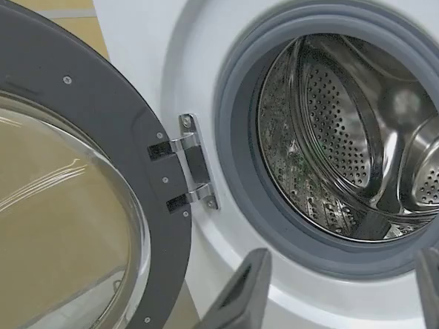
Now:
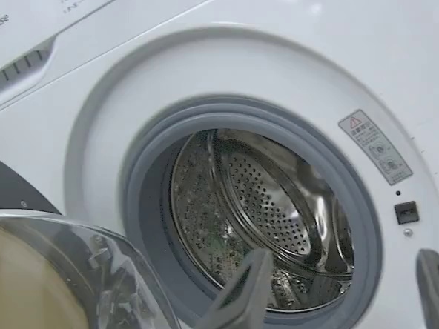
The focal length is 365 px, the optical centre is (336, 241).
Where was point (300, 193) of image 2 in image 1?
[376, 122]
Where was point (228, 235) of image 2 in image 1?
[293, 148]
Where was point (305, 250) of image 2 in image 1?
[363, 182]
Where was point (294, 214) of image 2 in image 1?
[362, 143]
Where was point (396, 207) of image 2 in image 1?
out of view
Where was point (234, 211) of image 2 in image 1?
[302, 126]
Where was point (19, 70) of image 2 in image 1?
out of view
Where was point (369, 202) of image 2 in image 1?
out of view
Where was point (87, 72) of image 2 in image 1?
out of view
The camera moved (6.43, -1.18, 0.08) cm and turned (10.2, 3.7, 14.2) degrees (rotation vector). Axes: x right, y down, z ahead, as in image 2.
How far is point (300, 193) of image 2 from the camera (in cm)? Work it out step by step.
Same point in image 1: (376, 122)
Lens distortion: small
With the camera's turn undone = (376, 122) rotated by (-10.2, -3.7, -14.2) degrees = (330, 187)
Parallax in x = 330 - 300 = 30 px
Pixels from centre = 330 - 336 = -6 px
Depth = (focal length × move right - pixels from centre × move ahead) / parallax = (365 × 6.43 - (-6) × 0.08) / 30 = (2346.95 - (-0.48)) / 30 = 2347.43 / 30 = 78.2 cm
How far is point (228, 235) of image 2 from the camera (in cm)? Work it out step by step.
Same point in image 1: (293, 148)
Lens distortion: small
With the camera's turn undone = (293, 148) rotated by (-10.2, -3.7, -14.2) degrees = (257, 230)
Parallax in x = 257 - 228 = 29 px
Pixels from centre = 257 - 336 = -79 px
Depth = (focal length × move right - pixels from centre × move ahead) / parallax = (365 × 6.43 - (-79) × 0.08) / 29 = (2346.95 - (-6.32)) / 29 = 2353.27 / 29 = 81.1 cm
